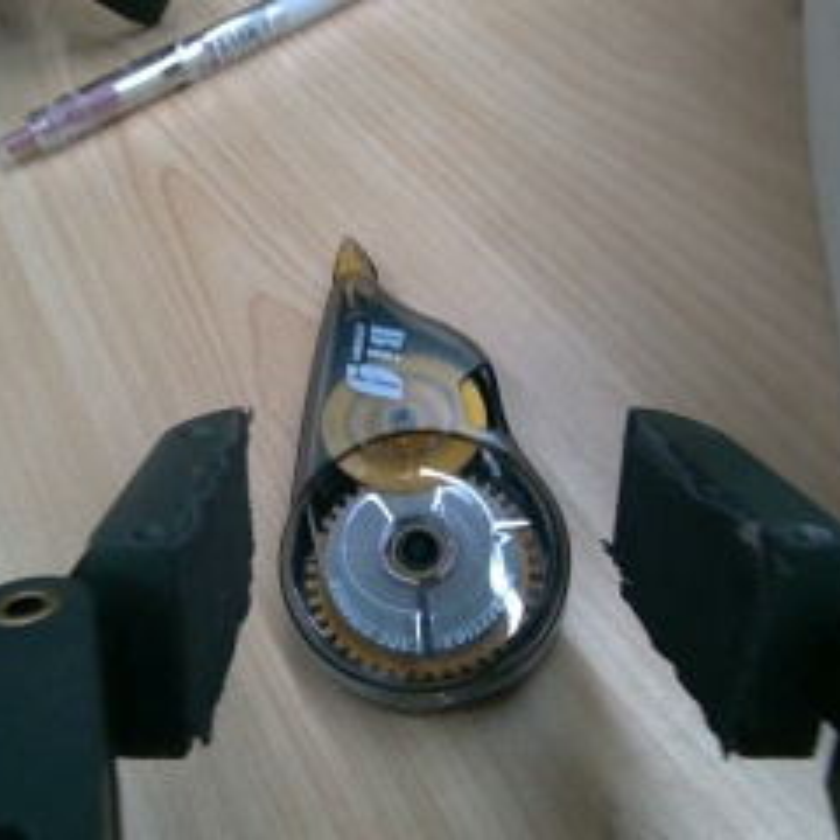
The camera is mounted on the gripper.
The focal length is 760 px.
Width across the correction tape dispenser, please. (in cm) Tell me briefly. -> I'd say 4.6 centimetres.
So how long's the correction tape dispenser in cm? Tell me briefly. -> Roughly 6.9 centimetres at its longest.
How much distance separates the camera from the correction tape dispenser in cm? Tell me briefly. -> It's 13.0 centimetres away.
